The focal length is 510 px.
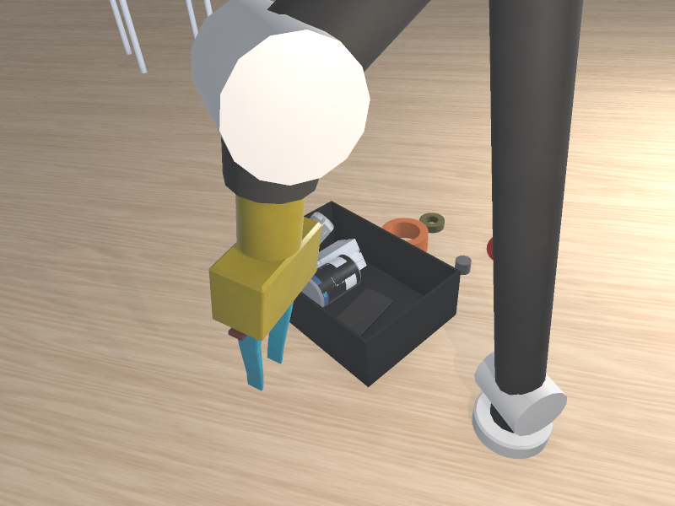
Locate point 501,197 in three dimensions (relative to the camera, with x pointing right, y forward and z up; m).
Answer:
(0.170, 0.523, 0.057)

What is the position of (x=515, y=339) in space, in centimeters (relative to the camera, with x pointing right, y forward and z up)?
(23.1, 65.7, -11.2)

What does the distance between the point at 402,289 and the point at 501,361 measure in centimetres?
43.0

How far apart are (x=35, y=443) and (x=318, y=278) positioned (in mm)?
579

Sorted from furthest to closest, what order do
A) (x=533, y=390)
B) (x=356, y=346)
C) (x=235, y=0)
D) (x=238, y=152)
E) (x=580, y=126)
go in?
(x=580, y=126)
(x=356, y=346)
(x=533, y=390)
(x=235, y=0)
(x=238, y=152)

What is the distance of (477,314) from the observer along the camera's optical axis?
1.056 meters

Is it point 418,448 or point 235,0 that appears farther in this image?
point 418,448

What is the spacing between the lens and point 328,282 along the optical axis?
100.3 centimetres

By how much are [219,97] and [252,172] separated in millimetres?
50

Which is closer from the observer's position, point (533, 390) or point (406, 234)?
point (533, 390)

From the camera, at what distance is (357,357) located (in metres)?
0.907

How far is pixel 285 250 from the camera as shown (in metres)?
0.403

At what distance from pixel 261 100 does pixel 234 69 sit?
23 mm

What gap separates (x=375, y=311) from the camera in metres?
1.066

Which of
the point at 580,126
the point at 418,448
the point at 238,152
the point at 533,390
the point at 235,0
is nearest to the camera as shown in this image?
the point at 238,152

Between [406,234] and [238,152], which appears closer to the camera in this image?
[238,152]

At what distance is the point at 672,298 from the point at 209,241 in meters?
1.075

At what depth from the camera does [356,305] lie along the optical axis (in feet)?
3.556

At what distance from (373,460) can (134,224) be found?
0.955 m

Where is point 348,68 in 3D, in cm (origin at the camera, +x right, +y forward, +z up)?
(0.7, 29.7, 10.8)

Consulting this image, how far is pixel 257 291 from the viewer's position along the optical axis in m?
0.387

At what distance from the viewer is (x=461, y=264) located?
1138mm

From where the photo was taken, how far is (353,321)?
41.25 inches
